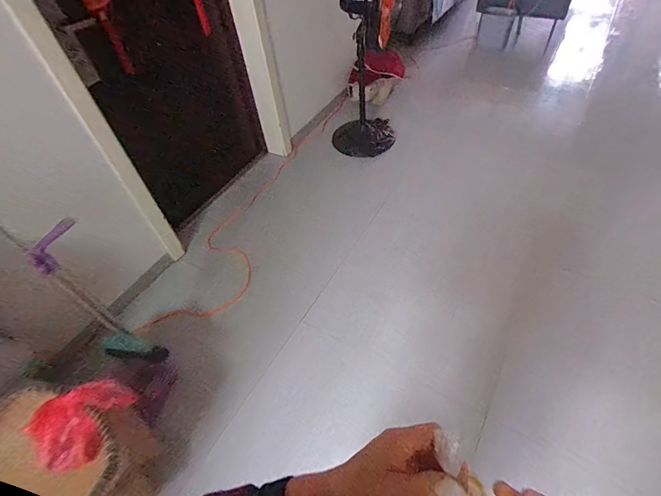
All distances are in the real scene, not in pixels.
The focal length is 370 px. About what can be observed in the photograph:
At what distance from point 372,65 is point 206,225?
1.593 meters

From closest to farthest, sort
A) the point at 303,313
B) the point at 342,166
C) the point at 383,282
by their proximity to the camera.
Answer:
the point at 303,313 < the point at 383,282 < the point at 342,166

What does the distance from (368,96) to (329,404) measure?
83.18 inches

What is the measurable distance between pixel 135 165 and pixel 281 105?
1086 mm

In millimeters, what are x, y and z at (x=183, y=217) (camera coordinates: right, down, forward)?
(-822, -170, 2044)

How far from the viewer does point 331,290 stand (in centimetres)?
179.2

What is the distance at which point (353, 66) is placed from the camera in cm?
253.7

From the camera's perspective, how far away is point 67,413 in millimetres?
1046

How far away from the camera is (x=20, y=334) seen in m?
1.285

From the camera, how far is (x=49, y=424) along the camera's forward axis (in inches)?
40.89

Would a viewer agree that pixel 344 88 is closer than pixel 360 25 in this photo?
No

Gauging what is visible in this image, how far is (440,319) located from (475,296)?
0.981 feet

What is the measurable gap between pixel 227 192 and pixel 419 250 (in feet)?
3.935

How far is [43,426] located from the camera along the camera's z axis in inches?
40.97

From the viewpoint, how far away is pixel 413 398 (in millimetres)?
1712

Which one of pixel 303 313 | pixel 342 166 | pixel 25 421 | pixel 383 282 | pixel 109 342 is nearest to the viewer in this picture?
pixel 25 421

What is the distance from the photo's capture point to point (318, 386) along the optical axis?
5.434 ft

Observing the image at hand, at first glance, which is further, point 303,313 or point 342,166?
point 342,166

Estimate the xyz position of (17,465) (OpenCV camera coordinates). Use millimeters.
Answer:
(-858, 598, 1021)

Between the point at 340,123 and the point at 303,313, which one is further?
the point at 340,123

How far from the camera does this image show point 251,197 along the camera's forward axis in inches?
86.16

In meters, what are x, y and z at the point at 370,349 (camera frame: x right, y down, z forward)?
(0.193, 0.485, 1.756)

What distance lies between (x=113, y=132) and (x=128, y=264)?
0.688 metres
